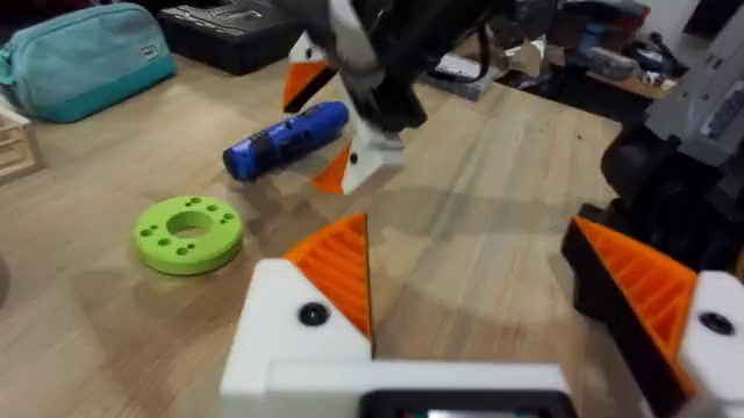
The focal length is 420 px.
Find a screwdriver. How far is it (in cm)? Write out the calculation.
Position in the image: (285, 138)
Opposite edges: (279, 122), (296, 158)
Size in the image = sqrt((296 - 279)^2 + (158 - 122)^2) = 40 px
Physical size: about 4.5 cm
Distance from the camera = focal length * physical size / size in the image = 420 * 4.5 / 40 = 47.2 cm
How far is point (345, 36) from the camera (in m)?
0.290
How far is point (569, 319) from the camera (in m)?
0.394
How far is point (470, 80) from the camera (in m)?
0.771
